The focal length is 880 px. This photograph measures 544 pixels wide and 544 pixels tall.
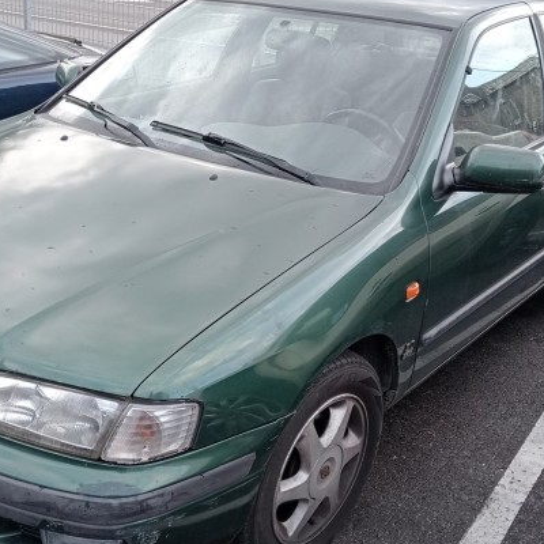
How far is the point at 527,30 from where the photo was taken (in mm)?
3657

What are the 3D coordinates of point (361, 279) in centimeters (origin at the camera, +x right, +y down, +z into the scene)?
(24, 2, 249)

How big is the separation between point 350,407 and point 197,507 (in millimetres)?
701

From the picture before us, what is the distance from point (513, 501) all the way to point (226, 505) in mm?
1361

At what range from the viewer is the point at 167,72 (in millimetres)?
3363

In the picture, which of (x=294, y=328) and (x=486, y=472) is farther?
(x=486, y=472)

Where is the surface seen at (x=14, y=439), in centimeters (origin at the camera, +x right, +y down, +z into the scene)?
(-60, 39, 201)

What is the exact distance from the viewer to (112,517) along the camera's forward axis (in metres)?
1.95

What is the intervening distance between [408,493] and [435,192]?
103 centimetres

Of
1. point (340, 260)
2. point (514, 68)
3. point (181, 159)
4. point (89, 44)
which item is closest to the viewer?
point (340, 260)

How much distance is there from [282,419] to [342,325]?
0.32 meters

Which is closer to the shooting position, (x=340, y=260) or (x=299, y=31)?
(x=340, y=260)

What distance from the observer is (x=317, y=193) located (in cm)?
272

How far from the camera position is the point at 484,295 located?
10.9 ft

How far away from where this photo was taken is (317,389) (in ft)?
7.82

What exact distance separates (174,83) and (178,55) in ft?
0.63

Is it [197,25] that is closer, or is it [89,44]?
[197,25]

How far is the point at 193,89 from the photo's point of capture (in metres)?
3.22

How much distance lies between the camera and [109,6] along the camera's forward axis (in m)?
7.88

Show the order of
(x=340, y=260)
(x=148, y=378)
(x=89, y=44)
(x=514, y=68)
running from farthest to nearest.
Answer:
(x=89, y=44), (x=514, y=68), (x=340, y=260), (x=148, y=378)

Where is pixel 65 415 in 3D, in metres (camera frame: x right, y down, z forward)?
(-0.47, 0.33, 1.99)

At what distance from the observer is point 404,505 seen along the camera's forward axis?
9.95 feet

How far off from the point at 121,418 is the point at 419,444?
170cm
